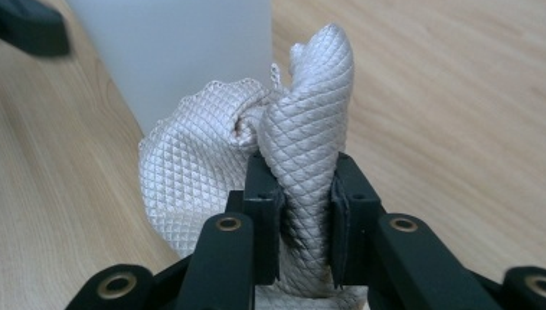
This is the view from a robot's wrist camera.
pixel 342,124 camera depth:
0.084 m.
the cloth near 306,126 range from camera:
0.080 m.
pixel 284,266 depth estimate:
0.087 m.
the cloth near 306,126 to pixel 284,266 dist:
0.039 m.
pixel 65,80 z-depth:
0.245 m.
